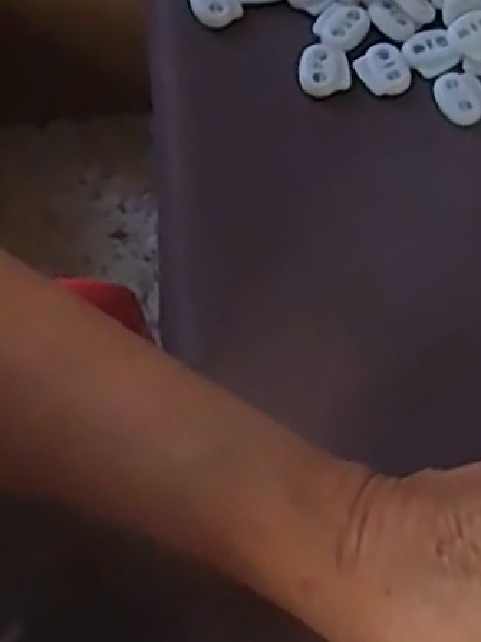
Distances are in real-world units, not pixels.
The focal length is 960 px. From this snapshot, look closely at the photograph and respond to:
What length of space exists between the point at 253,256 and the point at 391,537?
0.15 metres

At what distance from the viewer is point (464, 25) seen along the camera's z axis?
35.4 cm

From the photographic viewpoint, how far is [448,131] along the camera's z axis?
0.35m

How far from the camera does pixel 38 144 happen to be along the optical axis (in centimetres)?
93.1

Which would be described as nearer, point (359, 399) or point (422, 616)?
point (422, 616)

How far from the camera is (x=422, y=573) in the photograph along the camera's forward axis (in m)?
0.23

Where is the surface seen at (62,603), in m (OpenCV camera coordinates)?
(-0.057, 0.091, 0.343)

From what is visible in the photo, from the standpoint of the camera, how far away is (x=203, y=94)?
1.215 ft

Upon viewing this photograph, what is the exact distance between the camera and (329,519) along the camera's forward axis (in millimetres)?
242

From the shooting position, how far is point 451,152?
351 millimetres

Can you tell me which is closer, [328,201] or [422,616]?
[422,616]

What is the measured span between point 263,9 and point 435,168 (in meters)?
0.10

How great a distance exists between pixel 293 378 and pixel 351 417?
0.080ft

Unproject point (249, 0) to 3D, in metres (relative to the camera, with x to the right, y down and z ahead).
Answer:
(0.003, -0.128, 0.376)

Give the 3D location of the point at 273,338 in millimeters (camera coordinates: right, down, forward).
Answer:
(12, 6, 353)

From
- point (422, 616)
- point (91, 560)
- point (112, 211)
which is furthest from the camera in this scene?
point (112, 211)

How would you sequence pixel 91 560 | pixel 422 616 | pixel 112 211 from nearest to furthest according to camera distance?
pixel 422 616 < pixel 91 560 < pixel 112 211

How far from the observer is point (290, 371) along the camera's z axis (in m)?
0.35

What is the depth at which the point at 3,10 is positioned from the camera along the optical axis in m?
0.77

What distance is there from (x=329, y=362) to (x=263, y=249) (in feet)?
0.16

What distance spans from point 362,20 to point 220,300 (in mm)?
122

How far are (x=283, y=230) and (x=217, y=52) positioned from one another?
78 mm

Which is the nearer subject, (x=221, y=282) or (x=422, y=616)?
(x=422, y=616)
